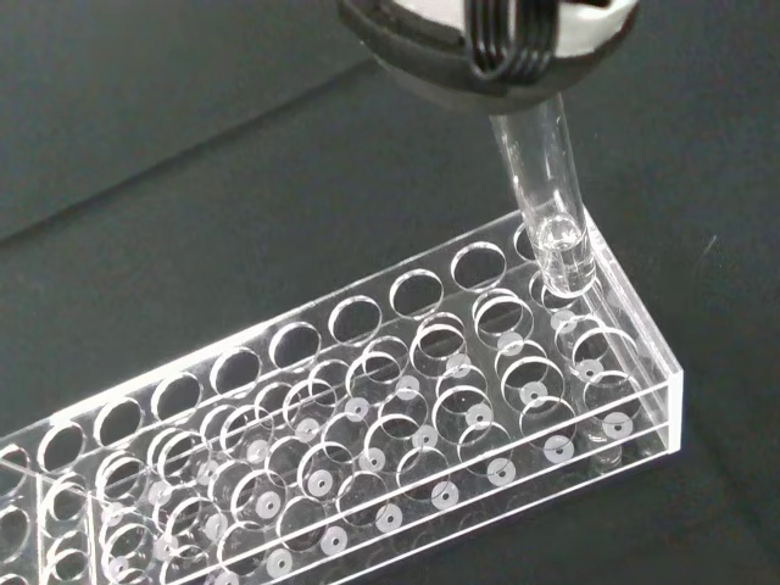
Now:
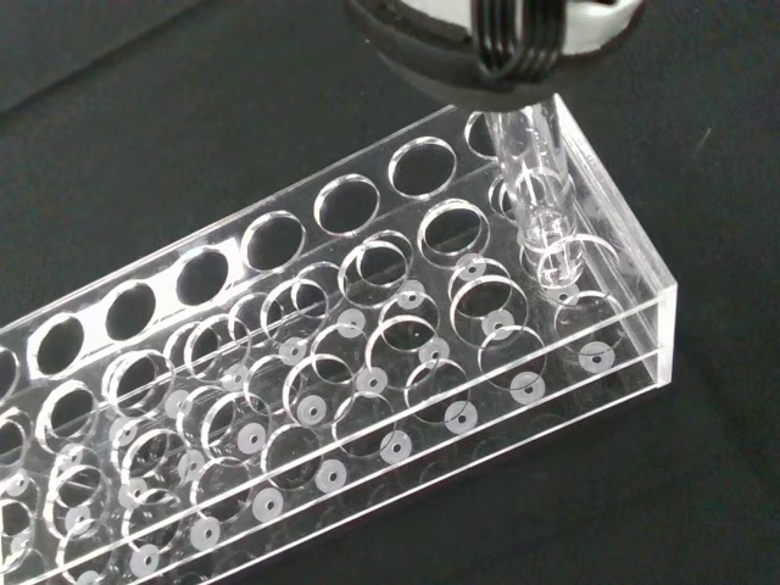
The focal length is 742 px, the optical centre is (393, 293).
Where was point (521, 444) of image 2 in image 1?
[550, 498]
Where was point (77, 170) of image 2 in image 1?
[168, 244]
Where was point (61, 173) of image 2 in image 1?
[154, 247]
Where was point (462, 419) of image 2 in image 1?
[502, 474]
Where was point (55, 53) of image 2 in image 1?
[150, 142]
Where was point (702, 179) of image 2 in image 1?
[709, 278]
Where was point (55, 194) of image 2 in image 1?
[148, 264]
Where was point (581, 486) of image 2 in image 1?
[603, 535]
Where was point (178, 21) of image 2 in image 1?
[259, 121]
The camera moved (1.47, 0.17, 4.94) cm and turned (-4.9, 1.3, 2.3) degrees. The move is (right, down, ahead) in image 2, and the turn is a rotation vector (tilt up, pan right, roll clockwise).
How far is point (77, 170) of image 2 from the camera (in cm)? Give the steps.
Match in image 1: (168, 244)
Lens distortion: small
With the camera's turn undone = (168, 244) rotated by (4.9, -1.3, -2.3) degrees = (144, 189)
Parallax in x = 144 - 77 = 67 px
Pixels from centre = 144 - 393 = -249 px
Depth = (focal length · move right - pixels from centre · move ahead) / parallax = (742 · 1.47 - (-249) · 4.94) / 67 = (1090.74 - (-1230.06)) / 67 = 2320.8 / 67 = 34.6 cm
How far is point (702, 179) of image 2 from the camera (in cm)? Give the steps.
Match in image 1: (709, 278)
Lens distortion: small
With the camera's turn undone = (709, 278) rotated by (4.9, -1.3, -2.3) degrees = (689, 202)
Parallax in y = 202 - 179 = 23 px
Pixels from centre = 202 - 293 = -91 px
Depth = (focal length · move down - pixels from centre · move ahead) / parallax = (742 · 0.17 - (-91) · 4.94) / 23 = (126.14 - (-449.54)) / 23 = 575.68 / 23 = 25.0 cm
